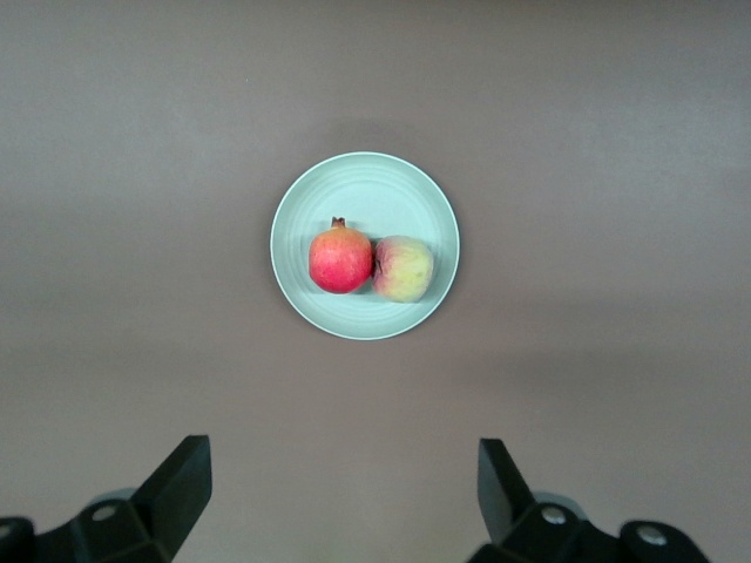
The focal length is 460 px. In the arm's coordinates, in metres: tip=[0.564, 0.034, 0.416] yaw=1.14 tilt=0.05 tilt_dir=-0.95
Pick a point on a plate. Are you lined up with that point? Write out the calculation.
Plate: pixel (352, 185)
Where the gripper would land: (373, 284)
Offset right in the picture ≈ -0.026 m
Offset up in the picture ≈ 0.115 m
Picture right, in the arm's axes = (cos(yaw), sin(yaw)) = (cos(1.14), sin(1.14)) = (0.418, 0.909)
Picture up, in the arm's axes = (-sin(yaw), cos(yaw)) = (-0.909, 0.418)
Move = offset right × picture right + offset up × picture up = -0.026 × (0.418, 0.909) + 0.115 × (-0.909, 0.418) = (-0.115, 0.024) m
New position = tip + move = (0.564, 0.034) + (-0.115, 0.024) = (0.449, 0.058) m
Distance to move = √((-0.115)² + 0.024²) = 0.117 m
Lined up (within 0.02 m)? 0.117 ≥ 0.02, so no
